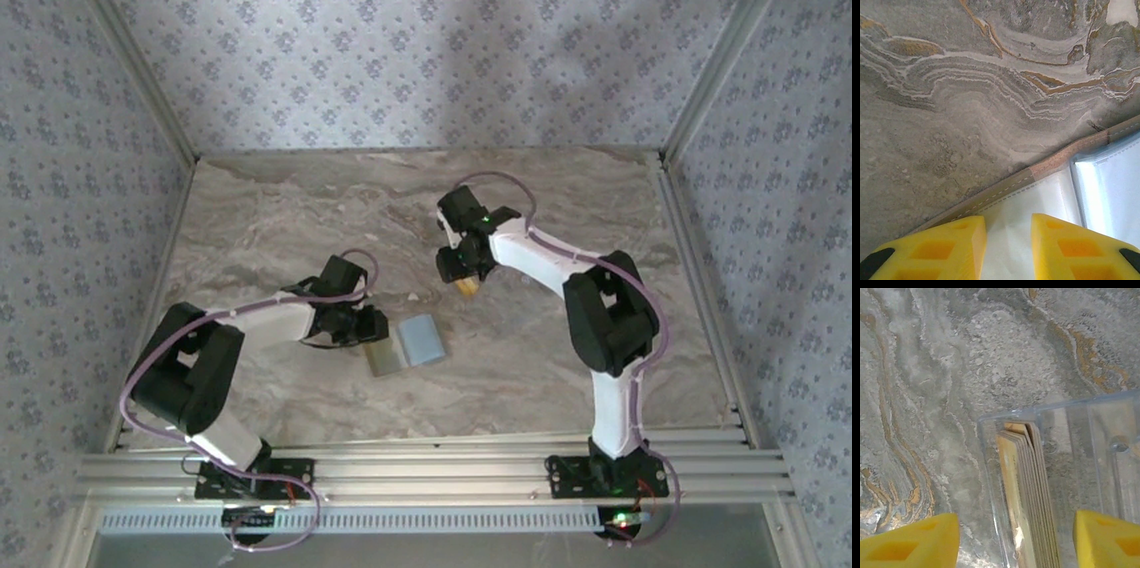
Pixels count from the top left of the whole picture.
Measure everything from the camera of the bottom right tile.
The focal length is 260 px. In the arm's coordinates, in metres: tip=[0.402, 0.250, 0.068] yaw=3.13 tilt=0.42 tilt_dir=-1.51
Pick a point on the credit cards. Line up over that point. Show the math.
Credit cards: pixel (1029, 492)
Spot straight below the gripper: (1016, 523)
Error right in the picture ≈ 0.005 m
Error up in the picture ≈ 0.012 m
Picture right, in the arm's axes = (cos(yaw), sin(yaw)) = (cos(3.13), sin(3.13)) = (-1.000, 0.012)
Picture up, in the arm's axes = (-sin(yaw), cos(yaw)) = (-0.012, -1.000)
Move = error right × picture right + error up × picture up = 0.005 × (-1.000, 0.012) + 0.012 × (-0.012, -1.000) = (-0.005, -0.012) m
Target = tip + move = (0.402, 0.250) + (-0.005, -0.012) = (0.397, 0.238) m
Distance to move = √((-0.005)² + (-0.012)²) = 0.013 m
Lined up to begin with (within 0.02 m)? 0.013 < 0.02, so yes
